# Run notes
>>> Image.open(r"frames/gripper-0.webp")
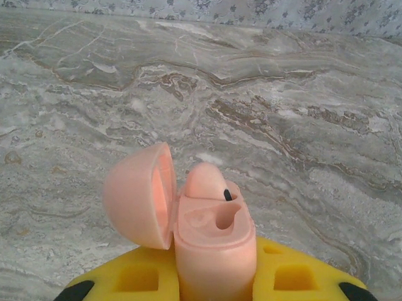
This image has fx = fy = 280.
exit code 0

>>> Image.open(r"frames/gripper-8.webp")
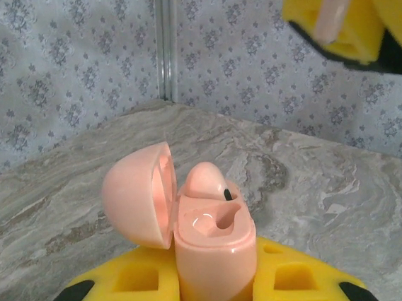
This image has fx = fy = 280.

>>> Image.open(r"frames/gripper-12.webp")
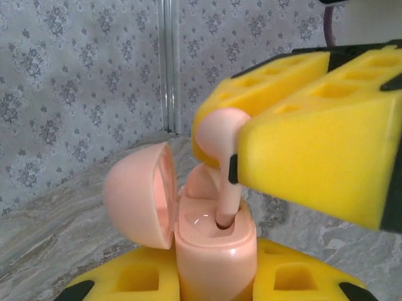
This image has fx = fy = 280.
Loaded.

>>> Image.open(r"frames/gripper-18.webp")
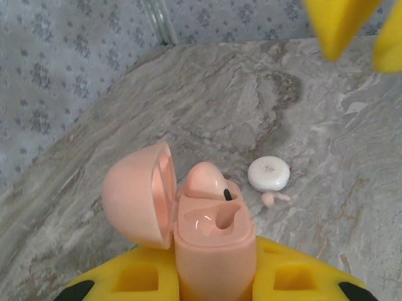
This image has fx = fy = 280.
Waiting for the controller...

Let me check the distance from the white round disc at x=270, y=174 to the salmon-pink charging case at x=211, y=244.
0.273 meters
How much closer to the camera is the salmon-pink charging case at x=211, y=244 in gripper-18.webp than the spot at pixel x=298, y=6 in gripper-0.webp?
0.468 meters
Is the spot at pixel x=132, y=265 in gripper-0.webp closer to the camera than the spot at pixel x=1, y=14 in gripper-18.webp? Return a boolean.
true
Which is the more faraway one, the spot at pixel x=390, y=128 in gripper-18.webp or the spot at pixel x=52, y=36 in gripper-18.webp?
the spot at pixel x=52, y=36 in gripper-18.webp
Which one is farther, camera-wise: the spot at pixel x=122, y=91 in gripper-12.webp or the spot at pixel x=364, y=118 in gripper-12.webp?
the spot at pixel x=122, y=91 in gripper-12.webp
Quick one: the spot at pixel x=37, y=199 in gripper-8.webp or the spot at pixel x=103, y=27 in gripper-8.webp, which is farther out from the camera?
the spot at pixel x=103, y=27 in gripper-8.webp
